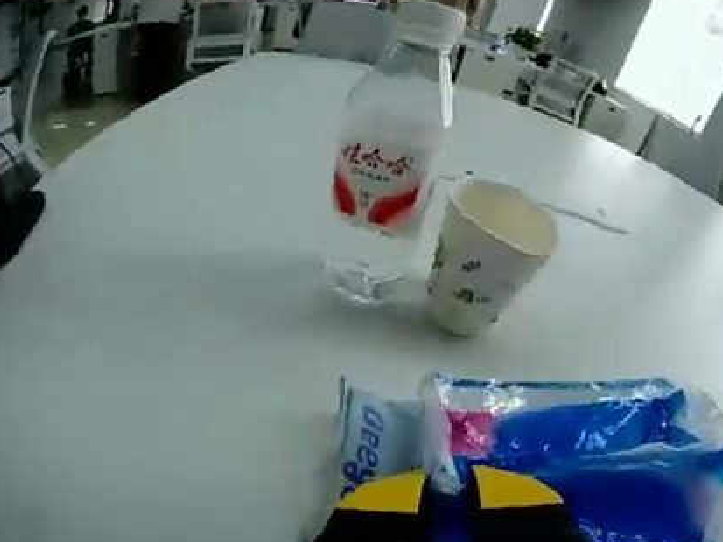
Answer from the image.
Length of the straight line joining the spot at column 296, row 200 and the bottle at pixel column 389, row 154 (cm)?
Approx. 16.9 centimetres.
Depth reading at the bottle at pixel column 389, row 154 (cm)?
Approx. 16.4 centimetres.
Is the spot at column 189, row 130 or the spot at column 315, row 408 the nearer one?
The spot at column 315, row 408.
